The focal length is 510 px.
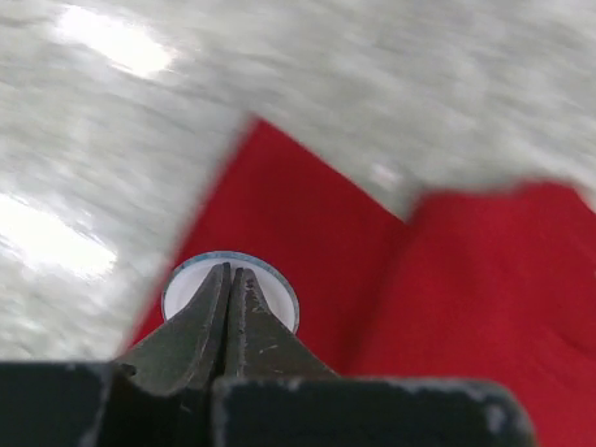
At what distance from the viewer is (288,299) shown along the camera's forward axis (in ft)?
0.496

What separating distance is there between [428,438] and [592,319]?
32.1cm

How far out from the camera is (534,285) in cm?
28.5

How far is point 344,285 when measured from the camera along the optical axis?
265mm

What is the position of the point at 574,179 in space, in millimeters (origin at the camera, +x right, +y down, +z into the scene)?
(147, -23, 283)

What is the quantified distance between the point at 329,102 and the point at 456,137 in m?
0.068

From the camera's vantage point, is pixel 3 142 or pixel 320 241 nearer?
pixel 3 142

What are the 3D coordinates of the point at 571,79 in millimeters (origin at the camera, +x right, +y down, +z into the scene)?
(139, -73, 268)

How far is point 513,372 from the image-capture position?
0.302 m

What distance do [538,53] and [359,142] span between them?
100 mm

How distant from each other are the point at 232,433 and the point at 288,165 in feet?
0.717

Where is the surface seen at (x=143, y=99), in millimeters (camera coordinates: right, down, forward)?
(-70, -56, 224)

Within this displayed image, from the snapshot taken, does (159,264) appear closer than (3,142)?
No

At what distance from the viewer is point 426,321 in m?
0.270

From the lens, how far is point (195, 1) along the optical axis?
219 millimetres

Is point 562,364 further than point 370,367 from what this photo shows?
Yes

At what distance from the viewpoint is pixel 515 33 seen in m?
0.255

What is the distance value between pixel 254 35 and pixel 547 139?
0.161m

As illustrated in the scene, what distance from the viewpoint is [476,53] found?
25.4 centimetres

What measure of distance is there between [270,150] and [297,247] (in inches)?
2.00

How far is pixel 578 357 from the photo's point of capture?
0.311m

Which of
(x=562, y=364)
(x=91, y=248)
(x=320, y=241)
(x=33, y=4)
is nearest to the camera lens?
(x=33, y=4)

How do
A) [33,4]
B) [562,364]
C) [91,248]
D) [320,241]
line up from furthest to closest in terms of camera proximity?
[562,364], [320,241], [91,248], [33,4]
